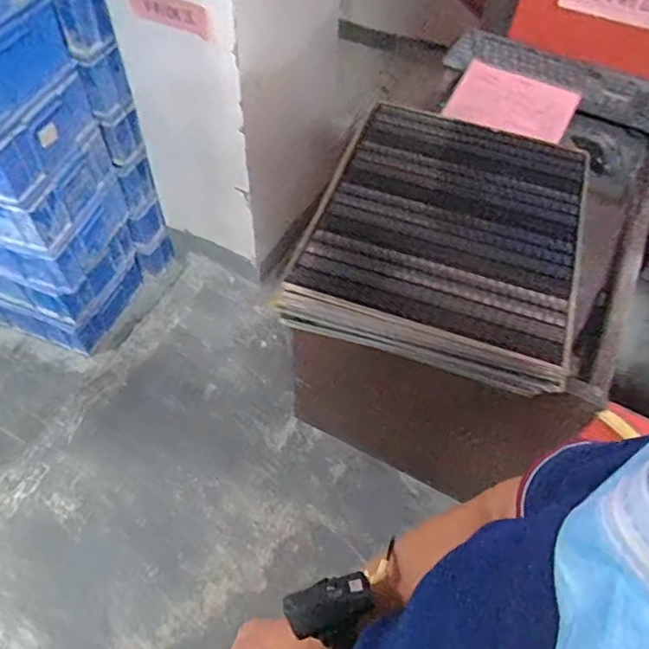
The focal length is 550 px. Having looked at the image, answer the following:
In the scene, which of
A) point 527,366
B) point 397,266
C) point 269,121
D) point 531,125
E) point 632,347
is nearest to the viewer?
point 527,366

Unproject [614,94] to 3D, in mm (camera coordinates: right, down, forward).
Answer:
(537, -425, 1009)

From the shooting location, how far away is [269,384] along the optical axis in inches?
64.94

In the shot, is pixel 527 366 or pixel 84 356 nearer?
pixel 527 366

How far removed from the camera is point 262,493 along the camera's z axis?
146.8cm

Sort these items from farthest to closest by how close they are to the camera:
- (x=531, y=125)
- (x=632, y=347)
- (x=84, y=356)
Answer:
1. (x=84, y=356)
2. (x=531, y=125)
3. (x=632, y=347)

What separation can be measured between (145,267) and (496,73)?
1.310 meters

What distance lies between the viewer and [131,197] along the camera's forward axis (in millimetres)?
1666

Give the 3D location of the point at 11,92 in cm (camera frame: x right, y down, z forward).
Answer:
(-64.7, -48.1, 112.8)

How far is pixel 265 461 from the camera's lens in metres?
1.513

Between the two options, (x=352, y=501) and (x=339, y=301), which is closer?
(x=339, y=301)

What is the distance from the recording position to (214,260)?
1.884m

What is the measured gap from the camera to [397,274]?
693 millimetres

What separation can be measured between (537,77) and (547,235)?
478mm

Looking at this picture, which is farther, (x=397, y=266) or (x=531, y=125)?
(x=531, y=125)

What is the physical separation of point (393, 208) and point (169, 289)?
49.02 inches

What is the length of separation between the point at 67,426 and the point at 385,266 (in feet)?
4.106

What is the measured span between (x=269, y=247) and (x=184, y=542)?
870 mm

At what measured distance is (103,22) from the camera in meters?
1.335

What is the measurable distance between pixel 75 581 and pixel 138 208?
106.9 centimetres

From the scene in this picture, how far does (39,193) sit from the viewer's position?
4.254 feet

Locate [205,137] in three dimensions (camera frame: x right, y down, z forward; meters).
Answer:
(-0.318, -0.500, 1.456)

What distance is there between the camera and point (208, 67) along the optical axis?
4.184 feet
